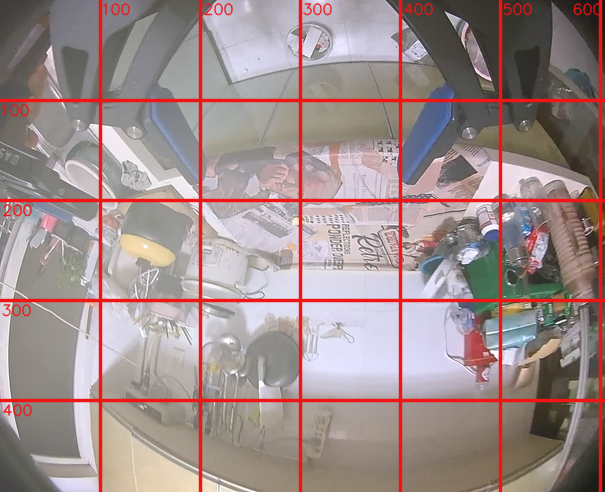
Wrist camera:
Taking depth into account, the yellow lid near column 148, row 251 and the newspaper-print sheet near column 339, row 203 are 59.3 centimeters apart.
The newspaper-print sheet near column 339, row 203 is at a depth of 58.6 centimeters.
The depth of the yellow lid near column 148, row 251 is 61.5 centimeters.
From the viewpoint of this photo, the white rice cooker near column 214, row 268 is 77.4 centimeters away.
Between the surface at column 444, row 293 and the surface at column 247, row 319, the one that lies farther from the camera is the surface at column 247, row 319.
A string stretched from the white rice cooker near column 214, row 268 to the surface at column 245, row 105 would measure 59.3 centimeters.
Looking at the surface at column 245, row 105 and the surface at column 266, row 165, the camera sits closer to the surface at column 266, row 165.
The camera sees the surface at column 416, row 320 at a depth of 75.1 centimeters.
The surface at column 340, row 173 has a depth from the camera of 48.9 centimeters.
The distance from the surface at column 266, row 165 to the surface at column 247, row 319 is 65.0 centimeters.
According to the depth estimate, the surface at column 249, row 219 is 70.9 centimeters from the camera.
